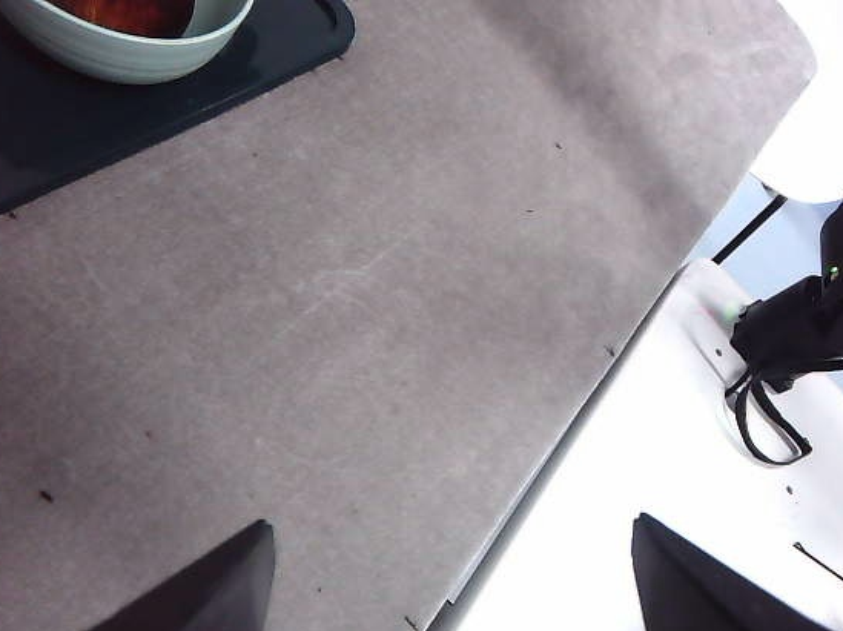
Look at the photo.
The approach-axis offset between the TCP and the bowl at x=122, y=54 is 22.3 centimeters.
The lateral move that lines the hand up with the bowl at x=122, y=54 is 14.4 centimeters left.
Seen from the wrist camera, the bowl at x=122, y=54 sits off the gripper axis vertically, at 9.2 centimeters up.
